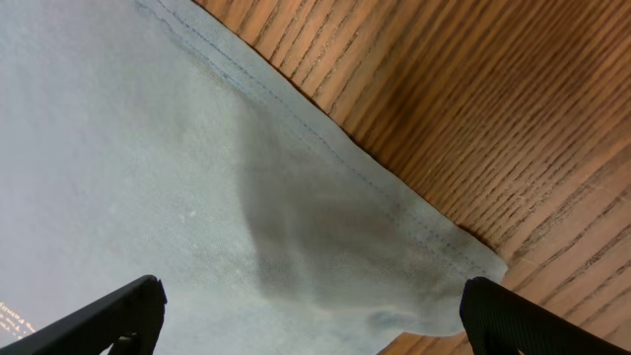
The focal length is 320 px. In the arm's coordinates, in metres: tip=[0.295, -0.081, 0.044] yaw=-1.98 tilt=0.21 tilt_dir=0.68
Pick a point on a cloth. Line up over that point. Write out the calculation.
Cloth: at (184, 177)
Spot straight below the gripper: (335, 215)
Offset right in the picture ≈ -0.074 m
Offset up in the picture ≈ 0.012 m
Picture right, in the arm's axes = (cos(yaw), sin(yaw)) = (cos(-1.98), sin(-1.98)) = (-0.398, -0.917)
Picture up, in the arm's axes = (-sin(yaw), cos(yaw)) = (0.917, -0.398)
Move = offset right × picture right + offset up × picture up = -0.074 × (-0.398, -0.917) + 0.012 × (0.917, -0.398) = (0.040, 0.063) m
New position = tip + move = (0.295, -0.081) + (0.040, 0.063) = (0.335, -0.018) m
Distance to move = √(0.040² + 0.063²) = 0.075 m
Lined up to begin with (within 0.02 m)? 0.075 ≥ 0.02, so no
